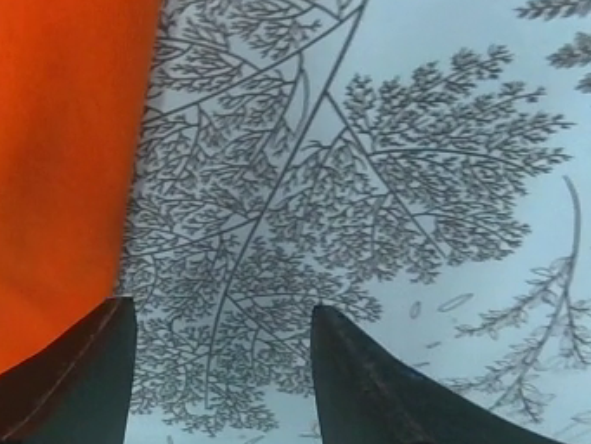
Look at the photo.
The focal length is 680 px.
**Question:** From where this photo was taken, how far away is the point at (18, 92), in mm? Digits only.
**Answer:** 130

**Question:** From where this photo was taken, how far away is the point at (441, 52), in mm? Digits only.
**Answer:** 131

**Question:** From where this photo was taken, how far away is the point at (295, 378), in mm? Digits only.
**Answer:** 193

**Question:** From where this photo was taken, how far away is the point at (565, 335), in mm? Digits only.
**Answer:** 180

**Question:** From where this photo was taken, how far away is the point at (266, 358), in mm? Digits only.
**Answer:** 187

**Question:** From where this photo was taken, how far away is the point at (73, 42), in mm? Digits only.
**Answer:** 124

